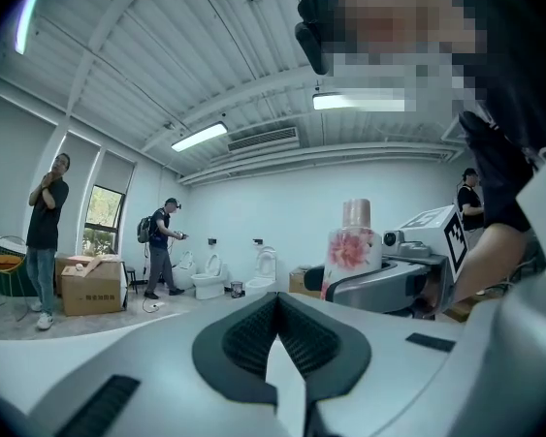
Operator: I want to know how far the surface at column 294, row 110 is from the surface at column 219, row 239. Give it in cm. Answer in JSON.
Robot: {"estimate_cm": 300.7}
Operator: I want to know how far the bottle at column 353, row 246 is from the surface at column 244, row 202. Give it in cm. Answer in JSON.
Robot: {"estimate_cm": 322.1}
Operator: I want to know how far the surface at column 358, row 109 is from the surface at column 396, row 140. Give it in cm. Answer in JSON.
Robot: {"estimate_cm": 110.6}
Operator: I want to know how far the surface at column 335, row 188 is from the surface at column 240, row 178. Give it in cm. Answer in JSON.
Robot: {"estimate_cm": 213.6}
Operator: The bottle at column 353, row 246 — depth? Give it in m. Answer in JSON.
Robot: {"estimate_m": 0.121}
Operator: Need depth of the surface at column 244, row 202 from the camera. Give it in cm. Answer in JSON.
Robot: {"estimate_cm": 324.1}
